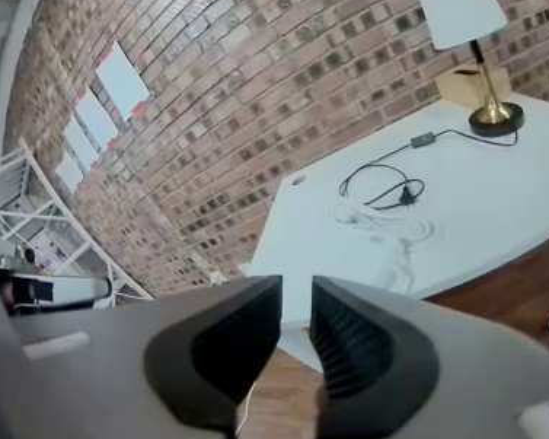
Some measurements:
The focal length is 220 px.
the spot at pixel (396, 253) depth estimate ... 28.9 cm
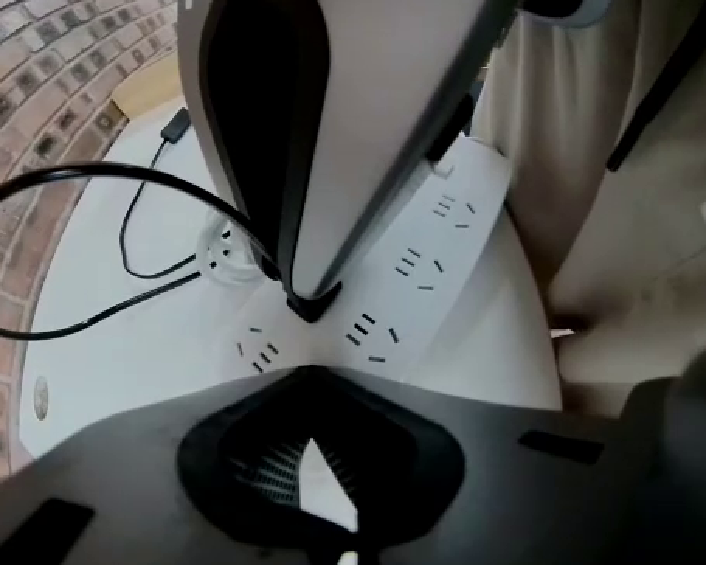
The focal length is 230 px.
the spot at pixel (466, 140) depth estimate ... 14.9 cm
